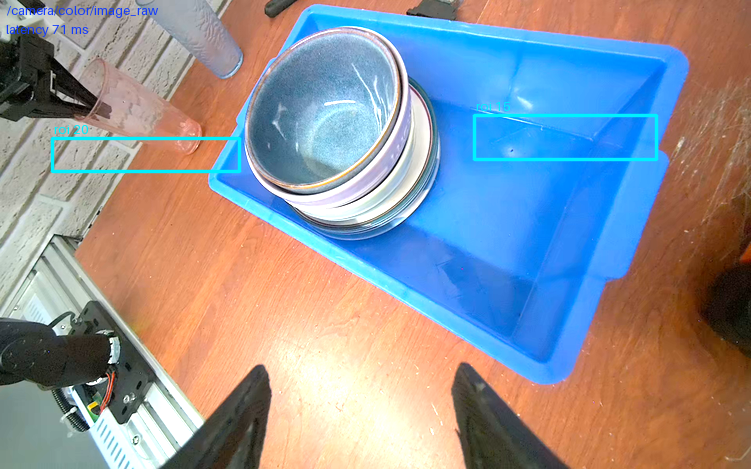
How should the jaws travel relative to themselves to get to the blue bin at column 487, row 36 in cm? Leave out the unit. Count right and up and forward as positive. [11.9, 12.6, 22.2]
